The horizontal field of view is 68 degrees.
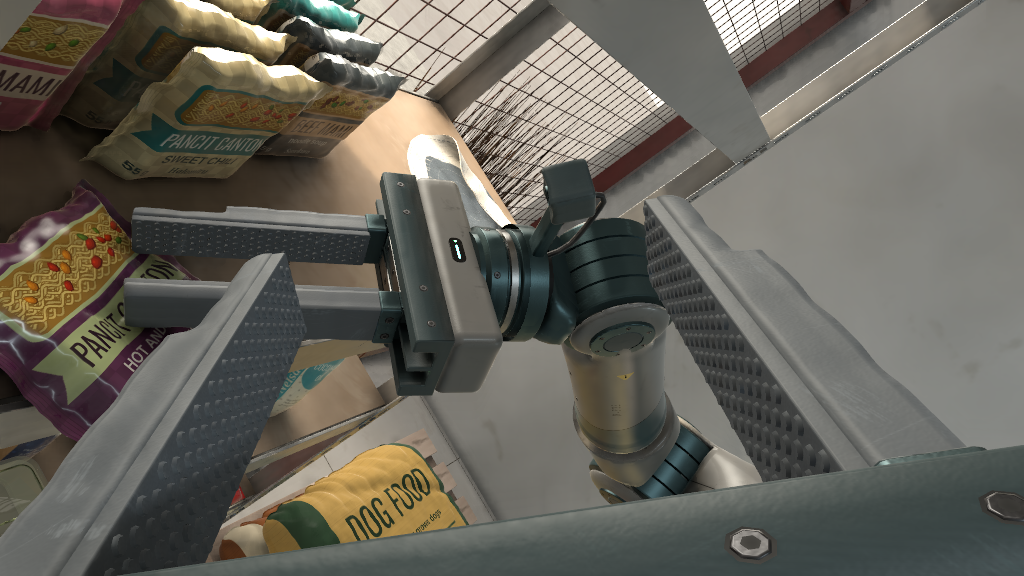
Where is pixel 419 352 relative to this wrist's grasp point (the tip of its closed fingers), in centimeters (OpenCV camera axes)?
(-3.5, 3.8, 16.8)

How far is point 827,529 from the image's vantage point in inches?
2.80

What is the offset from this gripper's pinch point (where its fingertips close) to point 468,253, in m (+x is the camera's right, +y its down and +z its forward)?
(-0.013, -0.013, 0.215)

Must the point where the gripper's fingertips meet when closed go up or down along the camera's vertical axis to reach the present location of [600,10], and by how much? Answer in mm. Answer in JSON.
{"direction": "up", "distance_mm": 100}

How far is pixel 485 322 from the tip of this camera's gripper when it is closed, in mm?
184

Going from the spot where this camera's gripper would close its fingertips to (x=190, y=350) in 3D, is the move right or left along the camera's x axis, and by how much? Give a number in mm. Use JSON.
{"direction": "left", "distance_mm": 53}

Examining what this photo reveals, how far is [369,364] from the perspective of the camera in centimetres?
251.2

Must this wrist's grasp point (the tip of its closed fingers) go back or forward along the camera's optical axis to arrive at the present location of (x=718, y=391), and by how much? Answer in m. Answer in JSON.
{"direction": "back", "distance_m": 0.058}

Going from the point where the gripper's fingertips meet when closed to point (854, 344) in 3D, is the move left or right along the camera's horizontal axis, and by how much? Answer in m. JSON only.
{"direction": "right", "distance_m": 0.065}

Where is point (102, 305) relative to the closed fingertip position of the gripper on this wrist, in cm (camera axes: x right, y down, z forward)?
(-18.0, 1.4, 14.8)

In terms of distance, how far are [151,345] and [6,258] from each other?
0.07m

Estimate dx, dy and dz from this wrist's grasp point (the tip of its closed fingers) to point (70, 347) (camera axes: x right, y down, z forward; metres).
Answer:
(-0.177, 0.031, 0.117)

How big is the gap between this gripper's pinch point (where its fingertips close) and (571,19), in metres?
0.13

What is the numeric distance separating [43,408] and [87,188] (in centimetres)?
13.6

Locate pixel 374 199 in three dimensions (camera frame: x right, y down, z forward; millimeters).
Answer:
(-128, -83, 712)

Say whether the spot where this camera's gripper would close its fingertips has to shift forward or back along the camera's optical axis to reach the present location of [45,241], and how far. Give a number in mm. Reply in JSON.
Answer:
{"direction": "forward", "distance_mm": 137}

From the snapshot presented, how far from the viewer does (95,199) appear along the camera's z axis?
1.265ft

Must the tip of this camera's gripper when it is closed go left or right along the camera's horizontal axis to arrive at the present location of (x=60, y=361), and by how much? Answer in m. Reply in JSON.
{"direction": "left", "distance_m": 0.180}

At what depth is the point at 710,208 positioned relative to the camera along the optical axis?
89.18 inches

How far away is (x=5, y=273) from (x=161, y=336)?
0.07 m
